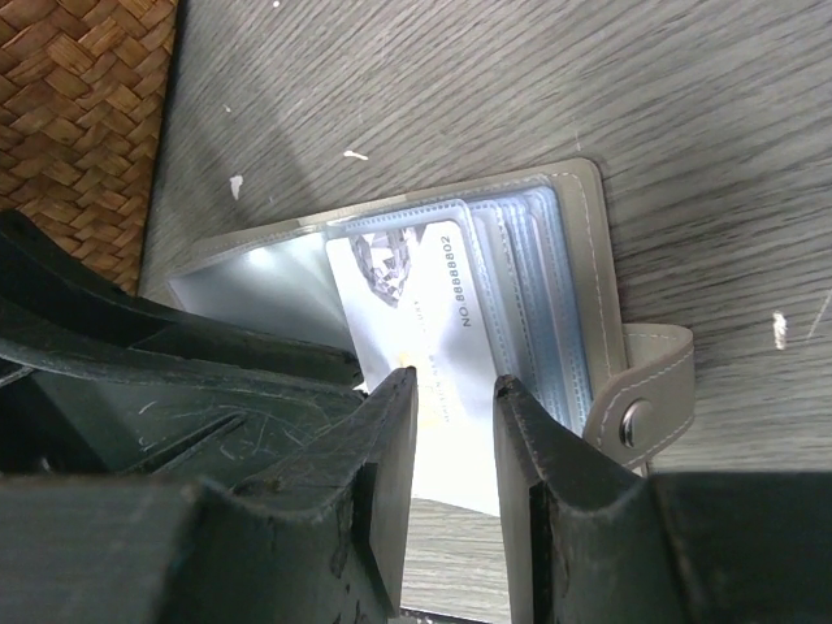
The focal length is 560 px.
[request] Looking from the gripper camera, is the whitish credit card or the brown wicker divided basket at pixel (44,70) the one closer to the fingertips?
[reply] The whitish credit card
[request] In the wrist camera's frame, what's the left/right, up/down and forward/back translation from the whitish credit card at pixel (401,267) to the card holder at pixel (515,207)?
[reply] 1.2 inches right, 0.5 inches up, 0.8 inches back
